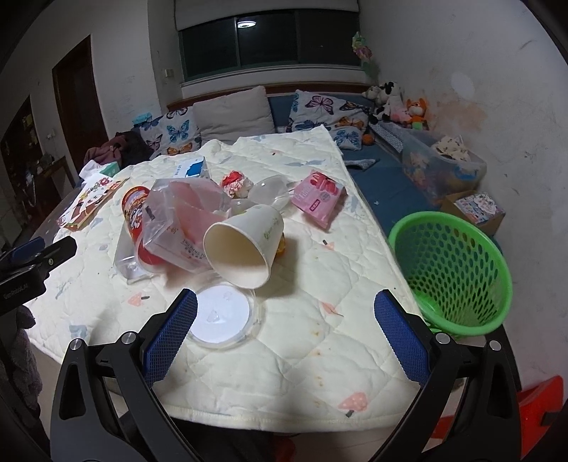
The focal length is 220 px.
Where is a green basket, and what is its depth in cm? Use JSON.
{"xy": [456, 273], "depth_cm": 38.7}
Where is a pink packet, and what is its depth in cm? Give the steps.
Position in the image: (316, 194)
Opposite edges: (297, 185), (334, 207)
Span in the image = √((334 - 297)² + (207 - 185)²) = 43 px
Physical span ≈ 6.4 cm
Distance = focal length · physical span / span in the image = 220 · 6.4 / 43 = 32.7 cm
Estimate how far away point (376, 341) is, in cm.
18.4
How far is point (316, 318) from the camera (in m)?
0.211
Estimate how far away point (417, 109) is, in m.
1.081
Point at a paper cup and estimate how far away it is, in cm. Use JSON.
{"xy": [239, 246], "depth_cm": 22.3}
